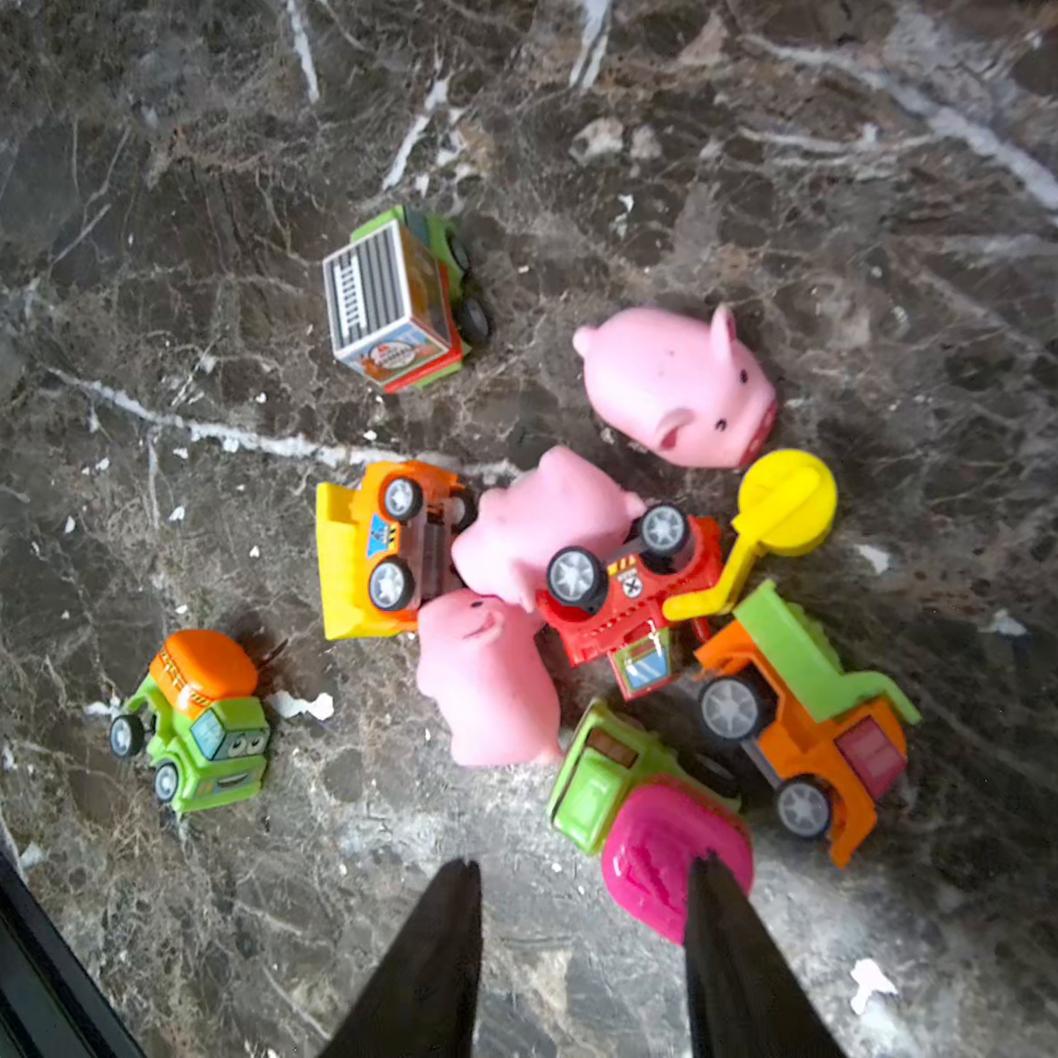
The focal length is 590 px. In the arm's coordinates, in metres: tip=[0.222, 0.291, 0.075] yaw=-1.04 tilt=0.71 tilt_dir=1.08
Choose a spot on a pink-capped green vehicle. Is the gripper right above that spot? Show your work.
Pink-capped green vehicle: pixel (639, 828)
Where the gripper would land: (635, 826)
Gap right in the picture ≈ 0.001 m
Gap up in the picture ≈ -0.001 m
Picture right, in the arm's axes = (cos(yaw), sin(yaw)) = (cos(-1.04), sin(-1.04)) = (0.506, -0.862)
Picture up, in the arm's axes = (-sin(yaw), cos(yaw)) = (0.862, 0.506)
Move = gap right · picture right + gap up · picture up = 0.001 · (0.506, -0.862) + (-0.001) · (0.862, 0.506) = (0.000, -0.001) m
Target = tip + move = (0.222, 0.291) + (0.000, -0.001) = (0.222, 0.290) m
Distance to move = √(0.000² + (-0.001)²) = 0.001 m
Lined up (within 0.02 m)? 0.001 < 0.02, so yes
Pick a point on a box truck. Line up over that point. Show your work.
Box truck: pixel (401, 297)
Where the gripper would land: (635, 826)
Gap right in the picture ≈ -0.060 m
Gap up in the picture ≈ 0.115 m
Picture right, in the arm's axes = (cos(yaw), sin(yaw)) = (cos(-1.04), sin(-1.04)) = (0.506, -0.862)
Picture up, in the arm's axes = (-sin(yaw), cos(yaw)) = (0.862, 0.506)
Move = gap right · picture right + gap up · picture up = -0.060 · (0.506, -0.862) + 0.115 · (0.862, 0.506) = (0.069, 0.110) m
Target = tip + move = (0.222, 0.291) + (0.069, 0.110) = (0.291, 0.401) m
Distance to move = √(0.069² + 0.110²) = 0.130 m
Lined up before moving (within 0.02 m)? 0.130 ≥ 0.02, so no
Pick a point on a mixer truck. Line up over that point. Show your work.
Mixer truck: pixel (203, 724)
Where the gripper would land: (635, 826)
Gap right in the picture ≈ -0.142 m
Gap up in the picture ≈ 0.008 m
Picture right, in the arm's axes = (cos(yaw), sin(yaw)) = (cos(-1.04), sin(-1.04)) = (0.506, -0.862)
Picture up, in the arm's axes = (-sin(yaw), cos(yaw)) = (0.862, 0.506)
Move = gap right · picture right + gap up · picture up = -0.142 · (0.506, -0.862) + 0.008 · (0.862, 0.506) = (-0.065, 0.126) m
Target = tip + move = (0.222, 0.291) + (-0.065, 0.126) = (0.157, 0.417) m
Distance to move = √((-0.065)² + 0.126²) = 0.142 m
Lined up before moving (within 0.02 m)? 0.142 ≥ 0.02, so no
